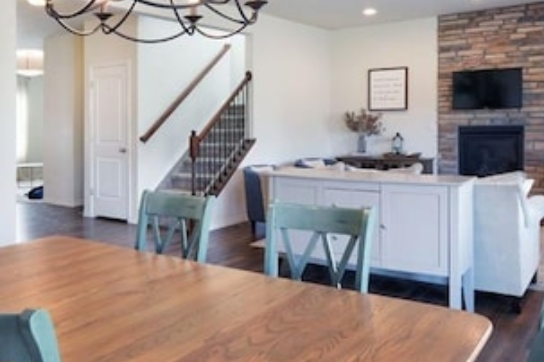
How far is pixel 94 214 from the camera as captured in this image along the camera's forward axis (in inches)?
301

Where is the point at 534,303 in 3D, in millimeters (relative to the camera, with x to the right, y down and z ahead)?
(1884, 886, 4196)

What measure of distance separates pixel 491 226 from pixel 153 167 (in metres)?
4.69

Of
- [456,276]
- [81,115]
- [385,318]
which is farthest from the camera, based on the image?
[81,115]

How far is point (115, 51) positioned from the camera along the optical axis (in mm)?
7437

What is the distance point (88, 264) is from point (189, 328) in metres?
0.83

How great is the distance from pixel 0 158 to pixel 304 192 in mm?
2382

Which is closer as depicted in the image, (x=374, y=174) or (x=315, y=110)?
(x=374, y=174)

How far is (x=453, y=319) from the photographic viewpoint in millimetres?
1554

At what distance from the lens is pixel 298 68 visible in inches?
319

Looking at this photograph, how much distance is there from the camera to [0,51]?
4245mm

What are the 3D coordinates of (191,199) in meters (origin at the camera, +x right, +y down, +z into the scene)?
(-0.36, 0.08, 2.46)

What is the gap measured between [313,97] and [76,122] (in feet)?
11.8

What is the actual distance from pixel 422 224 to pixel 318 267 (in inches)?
52.7

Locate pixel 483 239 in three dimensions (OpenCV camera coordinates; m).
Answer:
(1.46, 0.40, 4.02)

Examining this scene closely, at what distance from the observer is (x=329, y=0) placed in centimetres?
667

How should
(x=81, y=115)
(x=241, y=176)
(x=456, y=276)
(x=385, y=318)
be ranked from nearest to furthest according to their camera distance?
(x=385, y=318) < (x=456, y=276) < (x=241, y=176) < (x=81, y=115)

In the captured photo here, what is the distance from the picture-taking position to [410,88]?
830 centimetres

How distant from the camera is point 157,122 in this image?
7.42 m

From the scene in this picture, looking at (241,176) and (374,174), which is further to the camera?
(241,176)

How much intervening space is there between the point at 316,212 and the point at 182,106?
602cm

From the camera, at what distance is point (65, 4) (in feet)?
19.6

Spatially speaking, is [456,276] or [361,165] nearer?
[456,276]
